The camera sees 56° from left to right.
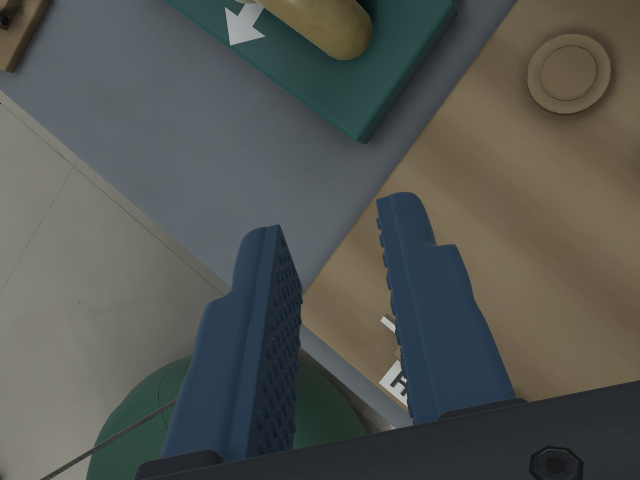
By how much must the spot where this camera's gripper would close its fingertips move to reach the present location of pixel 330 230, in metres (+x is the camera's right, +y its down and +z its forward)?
(0.001, -0.006, 0.172)

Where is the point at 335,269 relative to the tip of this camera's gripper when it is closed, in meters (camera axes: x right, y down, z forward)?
(0.004, 0.014, 0.163)

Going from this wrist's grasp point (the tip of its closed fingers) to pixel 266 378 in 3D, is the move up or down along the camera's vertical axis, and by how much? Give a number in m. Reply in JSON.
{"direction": "down", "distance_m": 0.022}

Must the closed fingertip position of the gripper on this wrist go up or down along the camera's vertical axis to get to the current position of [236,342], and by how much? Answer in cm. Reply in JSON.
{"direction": "down", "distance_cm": 1.7}

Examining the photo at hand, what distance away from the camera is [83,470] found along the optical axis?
135.1 centimetres

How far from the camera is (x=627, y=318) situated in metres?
0.274

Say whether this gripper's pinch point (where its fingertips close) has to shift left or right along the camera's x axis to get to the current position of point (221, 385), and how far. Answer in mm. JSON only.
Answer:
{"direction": "left", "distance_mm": 21}

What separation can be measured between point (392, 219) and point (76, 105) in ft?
0.979

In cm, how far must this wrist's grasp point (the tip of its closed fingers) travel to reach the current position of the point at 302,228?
17.8

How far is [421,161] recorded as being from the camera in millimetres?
299

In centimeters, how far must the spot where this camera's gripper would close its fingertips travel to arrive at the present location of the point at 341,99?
16.0

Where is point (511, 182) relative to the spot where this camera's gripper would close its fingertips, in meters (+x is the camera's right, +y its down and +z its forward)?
(0.086, -0.028, 0.134)

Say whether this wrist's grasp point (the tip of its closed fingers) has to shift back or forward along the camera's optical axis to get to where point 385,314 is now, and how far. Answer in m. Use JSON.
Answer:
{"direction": "forward", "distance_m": 0.142}

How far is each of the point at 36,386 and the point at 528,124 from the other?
138.0 centimetres

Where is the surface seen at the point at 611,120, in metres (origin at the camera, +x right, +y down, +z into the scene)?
(0.131, -0.054, 0.272)

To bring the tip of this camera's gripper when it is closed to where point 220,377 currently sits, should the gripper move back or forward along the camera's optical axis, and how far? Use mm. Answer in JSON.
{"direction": "back", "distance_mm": 51}

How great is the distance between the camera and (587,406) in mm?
60

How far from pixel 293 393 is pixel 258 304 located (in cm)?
1.9

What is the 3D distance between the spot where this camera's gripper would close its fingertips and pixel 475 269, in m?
0.159

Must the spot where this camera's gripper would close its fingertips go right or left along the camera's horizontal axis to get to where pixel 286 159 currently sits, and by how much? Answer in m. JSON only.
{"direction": "left", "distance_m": 0.023}
